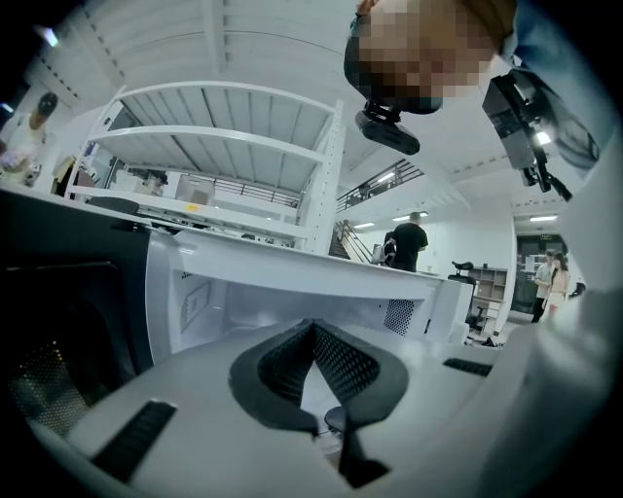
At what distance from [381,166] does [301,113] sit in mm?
4476

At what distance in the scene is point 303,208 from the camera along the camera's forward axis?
103.2cm

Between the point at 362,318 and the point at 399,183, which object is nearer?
the point at 362,318

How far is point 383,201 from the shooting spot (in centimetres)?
384.6

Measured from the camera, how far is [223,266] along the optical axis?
9.3 cm

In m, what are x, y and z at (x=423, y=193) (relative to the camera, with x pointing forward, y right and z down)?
(2.789, 2.631, -1.322)

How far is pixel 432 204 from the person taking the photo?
3.146 meters

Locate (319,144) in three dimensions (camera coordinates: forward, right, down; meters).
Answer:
(0.948, 0.067, -0.783)

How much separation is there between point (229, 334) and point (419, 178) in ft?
12.117

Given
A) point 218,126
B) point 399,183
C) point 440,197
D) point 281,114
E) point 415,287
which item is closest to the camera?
point 415,287

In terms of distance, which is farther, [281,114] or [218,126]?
[218,126]

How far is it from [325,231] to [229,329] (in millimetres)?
996

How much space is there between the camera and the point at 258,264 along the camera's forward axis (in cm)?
10.0

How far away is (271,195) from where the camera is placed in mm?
5741

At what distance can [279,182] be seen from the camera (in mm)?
1097

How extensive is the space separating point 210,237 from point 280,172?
1015mm

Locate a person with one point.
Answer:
[404,238]

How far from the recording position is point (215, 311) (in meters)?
0.270
